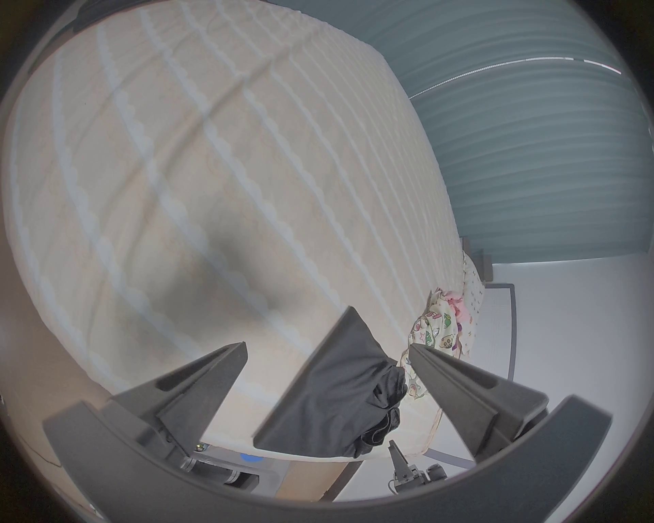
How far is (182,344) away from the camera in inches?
4.75

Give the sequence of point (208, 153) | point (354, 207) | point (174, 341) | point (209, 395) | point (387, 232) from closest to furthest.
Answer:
point (209, 395), point (174, 341), point (208, 153), point (354, 207), point (387, 232)

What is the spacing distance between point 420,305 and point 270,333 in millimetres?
460

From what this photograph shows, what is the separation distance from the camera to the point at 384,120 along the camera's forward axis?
415 millimetres

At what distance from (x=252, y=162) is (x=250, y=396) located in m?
0.257

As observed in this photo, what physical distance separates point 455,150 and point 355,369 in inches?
62.16

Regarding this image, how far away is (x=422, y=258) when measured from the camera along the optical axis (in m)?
0.503

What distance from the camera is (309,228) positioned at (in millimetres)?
223

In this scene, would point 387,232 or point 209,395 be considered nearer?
point 209,395

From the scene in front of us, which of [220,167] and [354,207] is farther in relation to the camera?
[354,207]

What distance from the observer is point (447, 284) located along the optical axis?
731 mm

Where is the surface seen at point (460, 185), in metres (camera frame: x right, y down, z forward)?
(1.115, -0.629, 1.172)

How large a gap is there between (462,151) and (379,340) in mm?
1507

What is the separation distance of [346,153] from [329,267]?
0.685 ft

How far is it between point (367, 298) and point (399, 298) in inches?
5.18

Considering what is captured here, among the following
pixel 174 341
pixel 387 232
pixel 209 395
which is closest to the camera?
pixel 209 395

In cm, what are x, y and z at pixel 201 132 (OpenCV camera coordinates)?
(-12.8, -13.3, 13.3)

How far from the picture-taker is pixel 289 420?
0.169m

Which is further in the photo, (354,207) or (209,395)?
(354,207)

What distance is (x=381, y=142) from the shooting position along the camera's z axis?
38.3 cm

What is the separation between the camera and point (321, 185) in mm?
240

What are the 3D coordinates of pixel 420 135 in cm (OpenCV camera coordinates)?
(48.0, -64.1, 71.1)

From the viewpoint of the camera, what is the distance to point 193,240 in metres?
0.135
